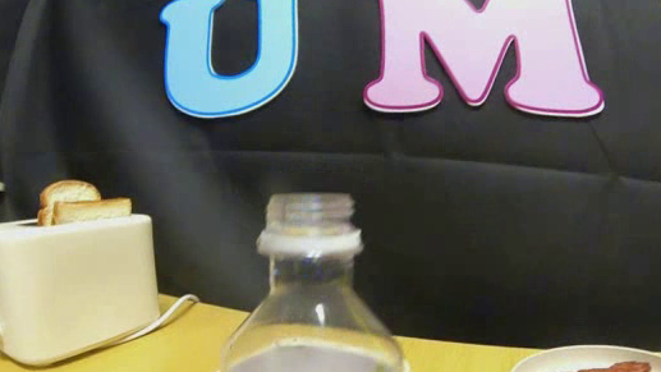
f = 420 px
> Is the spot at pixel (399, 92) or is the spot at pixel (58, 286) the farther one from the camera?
The spot at pixel (399, 92)
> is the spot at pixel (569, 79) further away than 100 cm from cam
No
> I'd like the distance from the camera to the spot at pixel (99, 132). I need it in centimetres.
About 76.8 cm
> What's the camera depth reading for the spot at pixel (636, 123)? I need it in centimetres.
About 45.4 cm
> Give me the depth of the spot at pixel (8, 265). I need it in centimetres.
About 31.4 cm
